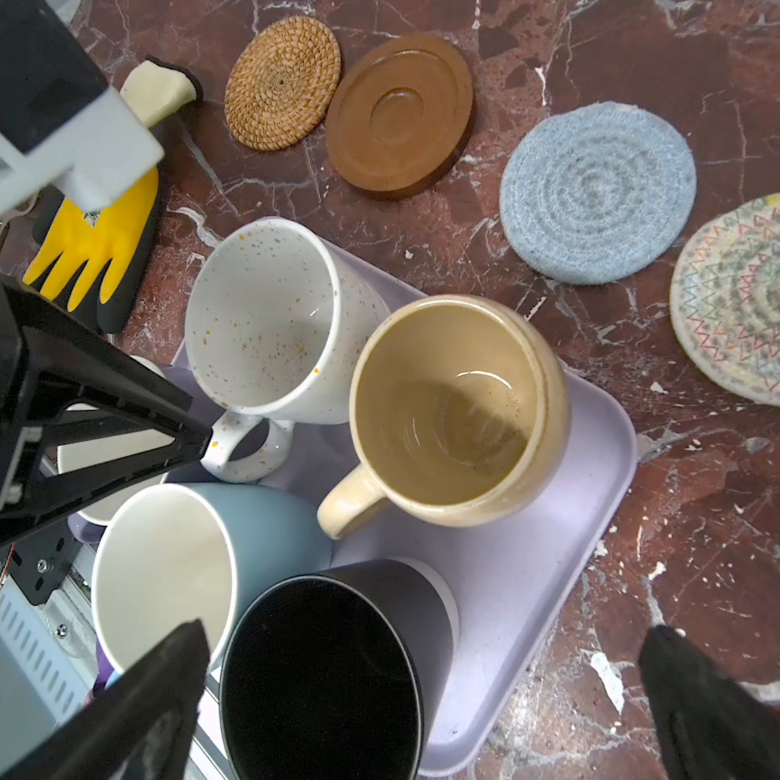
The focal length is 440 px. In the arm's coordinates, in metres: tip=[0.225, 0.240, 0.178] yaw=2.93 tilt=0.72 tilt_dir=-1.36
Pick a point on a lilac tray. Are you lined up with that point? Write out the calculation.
Lilac tray: pixel (552, 540)
Where the gripper would land if lowered straight down: (512, 539)
Gap right in the picture ≈ 0.023 m
Gap up in the picture ≈ 0.000 m
Picture right, in the arm's axes = (cos(yaw), sin(yaw)) = (cos(2.93), sin(2.93)) = (-0.978, 0.210)
Picture up, in the arm's axes = (-sin(yaw), cos(yaw)) = (-0.210, -0.978)
Move = gap right × picture right + gap up × picture up = 0.023 × (-0.978, 0.210) + 0.000 × (-0.210, -0.978) = (-0.022, 0.005) m
Target = tip + move = (0.225, 0.240) + (-0.022, 0.005) = (0.203, 0.245) m
Distance to move = √((-0.022)² + 0.005²) = 0.023 m
Lined up (within 0.02 m)? 0.023 ≥ 0.02, so no
